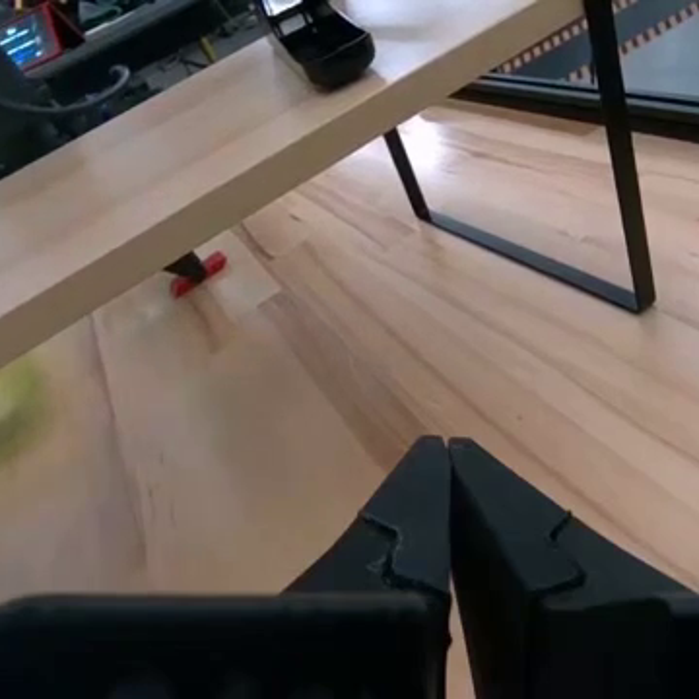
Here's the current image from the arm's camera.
Camera view: the riser at (276, 160) left or right of the gripper?
Left.
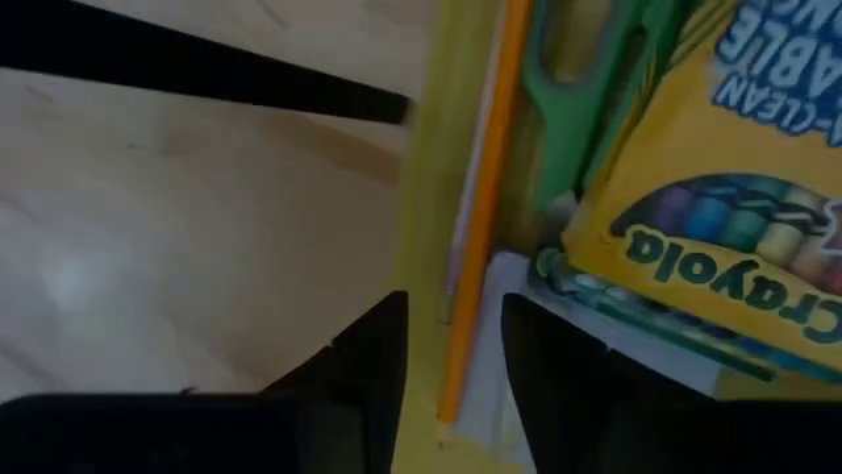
Camera view: the yellow-and-green crayon box at (737, 198) left or right of the gripper?
Right.
